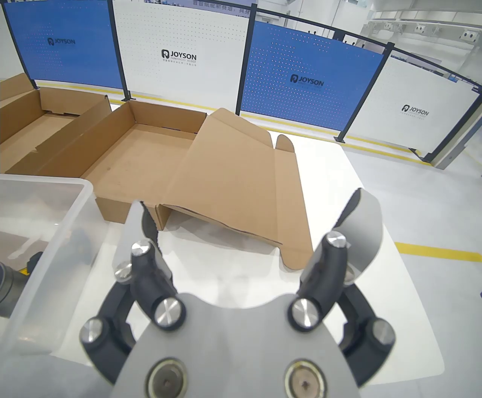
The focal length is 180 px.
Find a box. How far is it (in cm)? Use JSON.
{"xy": [224, 174], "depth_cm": 34.6}
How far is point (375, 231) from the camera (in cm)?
8.1
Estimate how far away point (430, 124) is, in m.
2.11
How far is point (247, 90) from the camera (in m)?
2.19
